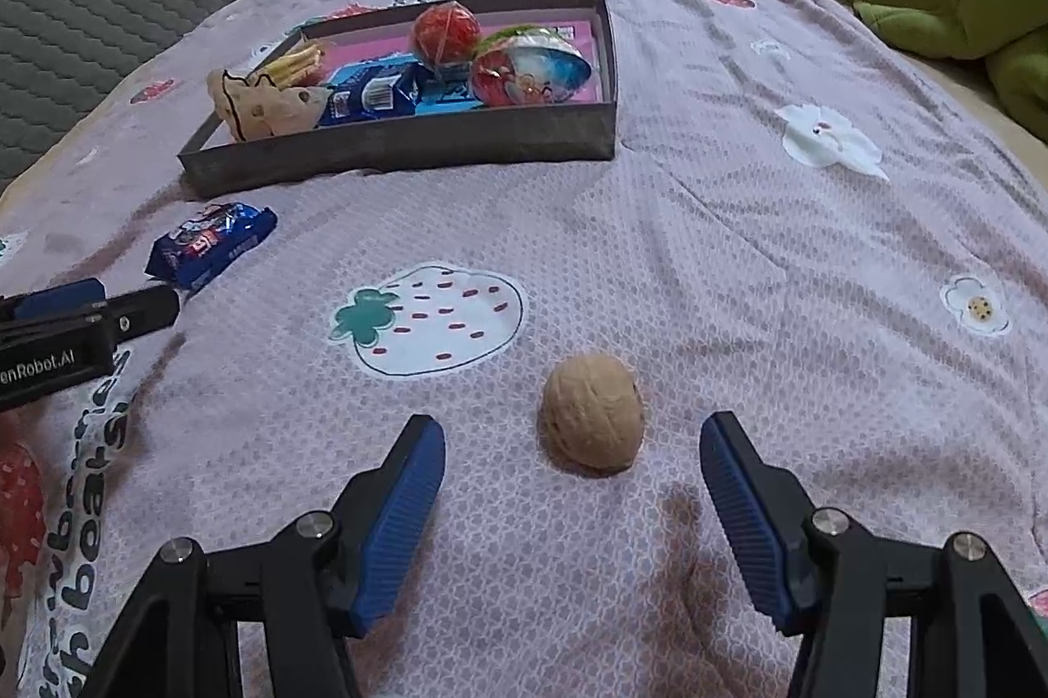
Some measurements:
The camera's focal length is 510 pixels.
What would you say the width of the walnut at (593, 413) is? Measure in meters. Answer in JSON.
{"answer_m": 0.031}
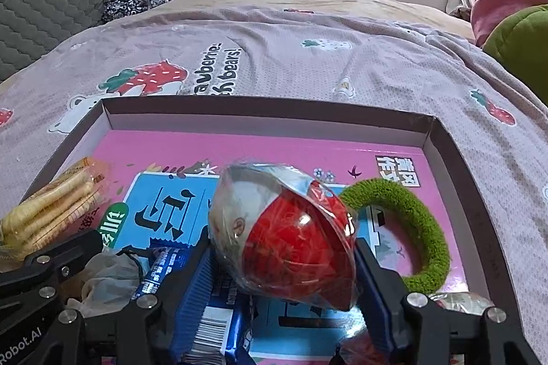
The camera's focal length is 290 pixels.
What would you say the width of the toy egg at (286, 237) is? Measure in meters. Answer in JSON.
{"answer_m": 0.056}
